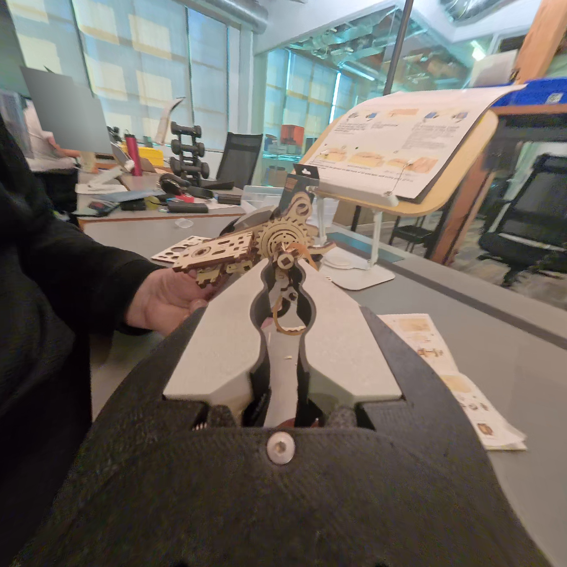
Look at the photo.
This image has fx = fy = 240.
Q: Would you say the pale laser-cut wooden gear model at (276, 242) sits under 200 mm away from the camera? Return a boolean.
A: true
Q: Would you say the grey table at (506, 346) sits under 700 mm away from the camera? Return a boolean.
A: true
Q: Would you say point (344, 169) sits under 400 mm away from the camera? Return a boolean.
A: false
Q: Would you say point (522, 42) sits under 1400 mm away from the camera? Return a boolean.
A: false
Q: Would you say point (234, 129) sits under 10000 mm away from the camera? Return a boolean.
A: true
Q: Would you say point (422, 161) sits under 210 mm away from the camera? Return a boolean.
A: false
